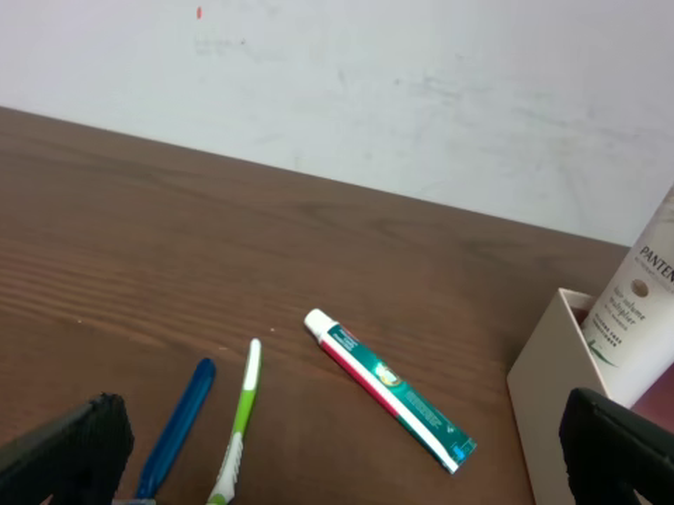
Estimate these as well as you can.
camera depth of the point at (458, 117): 22 in
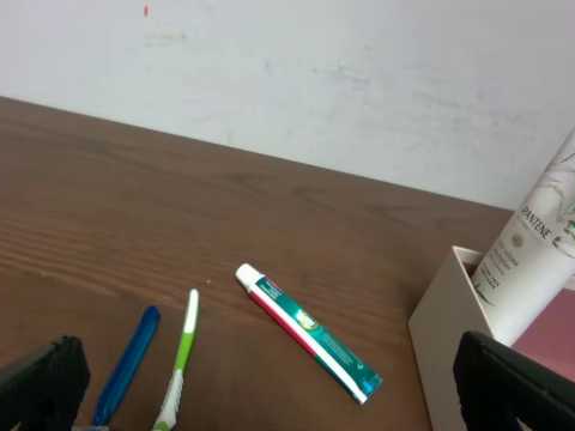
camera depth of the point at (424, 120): 23 in
